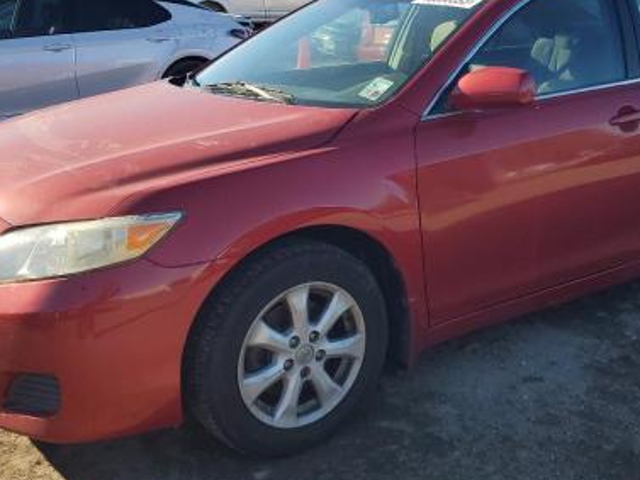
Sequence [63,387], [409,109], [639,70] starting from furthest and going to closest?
[639,70]
[409,109]
[63,387]

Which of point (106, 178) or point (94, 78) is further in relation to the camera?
point (94, 78)

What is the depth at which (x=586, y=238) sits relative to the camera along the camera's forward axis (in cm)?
351

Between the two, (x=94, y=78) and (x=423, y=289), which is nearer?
(x=423, y=289)

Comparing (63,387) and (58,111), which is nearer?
(63,387)

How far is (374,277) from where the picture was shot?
3.04 meters

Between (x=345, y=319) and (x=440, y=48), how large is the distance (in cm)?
112

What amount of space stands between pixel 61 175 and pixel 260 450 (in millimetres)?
1115

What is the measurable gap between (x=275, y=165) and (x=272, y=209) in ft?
0.53

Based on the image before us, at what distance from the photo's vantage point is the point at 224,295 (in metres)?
2.66

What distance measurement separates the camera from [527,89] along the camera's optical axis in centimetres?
299

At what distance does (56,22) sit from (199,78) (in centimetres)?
476

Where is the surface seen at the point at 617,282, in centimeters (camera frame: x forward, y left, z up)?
(376, -136, -20)

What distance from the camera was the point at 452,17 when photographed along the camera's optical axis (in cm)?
339

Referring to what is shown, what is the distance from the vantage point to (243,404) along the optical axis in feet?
9.07

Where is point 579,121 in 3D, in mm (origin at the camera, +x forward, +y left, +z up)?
(3396, -1081, 494)

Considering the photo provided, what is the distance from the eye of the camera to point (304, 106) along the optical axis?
10.5 feet

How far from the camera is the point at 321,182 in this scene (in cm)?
279

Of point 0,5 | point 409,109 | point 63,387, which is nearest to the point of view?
point 63,387

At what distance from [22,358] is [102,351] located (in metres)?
0.23

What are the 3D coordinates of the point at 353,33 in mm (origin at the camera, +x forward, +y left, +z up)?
(3714, -152, 927)

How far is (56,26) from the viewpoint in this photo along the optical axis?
26.7 feet

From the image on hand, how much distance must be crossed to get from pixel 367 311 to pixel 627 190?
1.40 meters
